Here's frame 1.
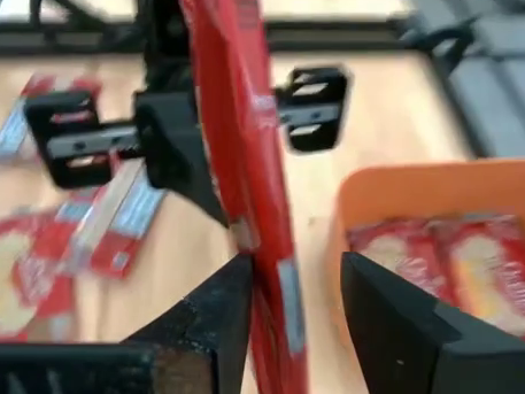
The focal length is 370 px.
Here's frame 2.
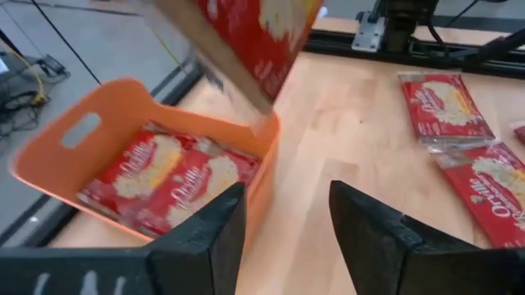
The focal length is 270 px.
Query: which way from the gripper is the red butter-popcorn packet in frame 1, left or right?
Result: left
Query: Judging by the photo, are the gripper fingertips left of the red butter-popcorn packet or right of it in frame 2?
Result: left
